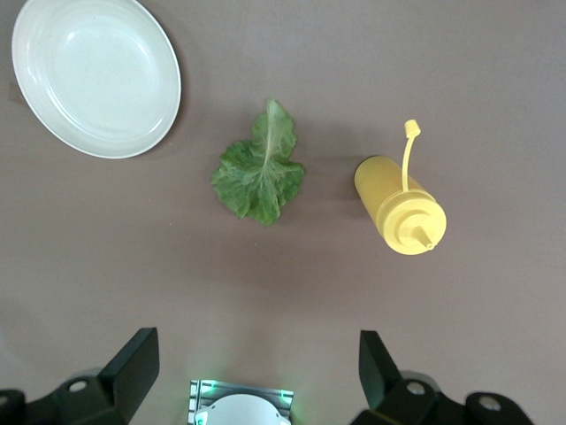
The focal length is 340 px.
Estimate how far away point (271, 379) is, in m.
0.637
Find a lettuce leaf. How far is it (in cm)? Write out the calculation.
Position in the image: (256, 181)
Opposite edges: (229, 209), (295, 134)
Span in the image = √((295 − 229)² + (209 − 134)²) = 100 px
Real span ≈ 14.3 cm
Depth = focal length × real span / span in the image = 340 × 14.3 / 100 = 48.6 cm
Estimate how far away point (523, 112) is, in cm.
44.4
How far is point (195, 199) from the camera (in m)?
0.498
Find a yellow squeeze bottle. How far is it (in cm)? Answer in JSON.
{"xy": [409, 219], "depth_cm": 32.2}
